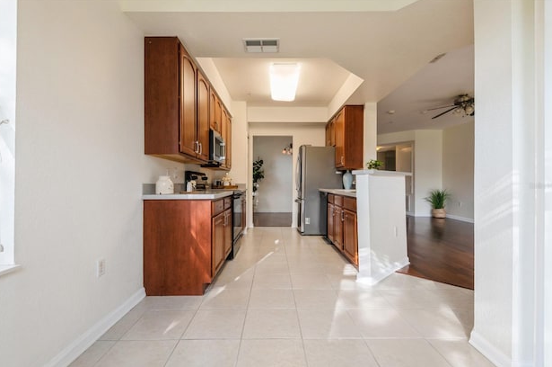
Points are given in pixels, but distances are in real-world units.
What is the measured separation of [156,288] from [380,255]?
2195mm

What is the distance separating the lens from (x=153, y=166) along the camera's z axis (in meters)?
2.51

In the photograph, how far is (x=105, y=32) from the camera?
1827mm

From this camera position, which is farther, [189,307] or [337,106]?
[337,106]

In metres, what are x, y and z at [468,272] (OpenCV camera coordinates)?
(2.13, 0.98, 3.00)

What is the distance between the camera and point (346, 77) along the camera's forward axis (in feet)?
13.2

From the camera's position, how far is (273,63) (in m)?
3.50

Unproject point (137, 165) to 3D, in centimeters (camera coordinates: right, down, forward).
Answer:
(-115, -15, 224)

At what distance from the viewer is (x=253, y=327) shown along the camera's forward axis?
182 cm

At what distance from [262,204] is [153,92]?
7.36 meters

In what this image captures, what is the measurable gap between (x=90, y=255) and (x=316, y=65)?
326 cm

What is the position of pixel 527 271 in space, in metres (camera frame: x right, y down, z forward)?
(1.25, 0.44, 1.35)

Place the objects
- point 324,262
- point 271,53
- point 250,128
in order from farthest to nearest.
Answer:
point 250,128 → point 324,262 → point 271,53

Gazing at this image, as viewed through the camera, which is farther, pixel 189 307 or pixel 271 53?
pixel 271 53

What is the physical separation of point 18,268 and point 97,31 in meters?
1.46

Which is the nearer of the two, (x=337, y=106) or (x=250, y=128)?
(x=337, y=106)

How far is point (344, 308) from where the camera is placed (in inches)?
83.9

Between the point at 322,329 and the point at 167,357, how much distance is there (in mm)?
969

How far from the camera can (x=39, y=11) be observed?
4.29 ft

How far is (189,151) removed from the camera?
2617 mm

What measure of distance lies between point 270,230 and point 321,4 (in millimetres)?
4355

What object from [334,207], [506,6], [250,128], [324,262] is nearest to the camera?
[506,6]

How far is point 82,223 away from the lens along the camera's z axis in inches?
62.6
